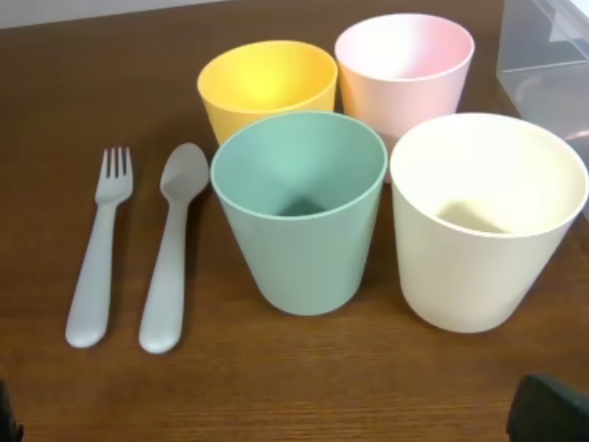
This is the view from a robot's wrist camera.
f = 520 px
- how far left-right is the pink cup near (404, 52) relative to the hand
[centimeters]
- right 8.3 cm
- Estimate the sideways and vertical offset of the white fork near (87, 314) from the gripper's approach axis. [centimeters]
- left 9.9 cm, down 9.9 cm
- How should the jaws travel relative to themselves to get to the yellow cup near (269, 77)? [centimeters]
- right 0.0 cm, up 1.1 cm, forward 25.5 cm
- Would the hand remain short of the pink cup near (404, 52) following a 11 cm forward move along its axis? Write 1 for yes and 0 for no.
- 1
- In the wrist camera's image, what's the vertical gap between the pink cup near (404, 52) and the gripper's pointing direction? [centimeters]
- up 2.5 cm
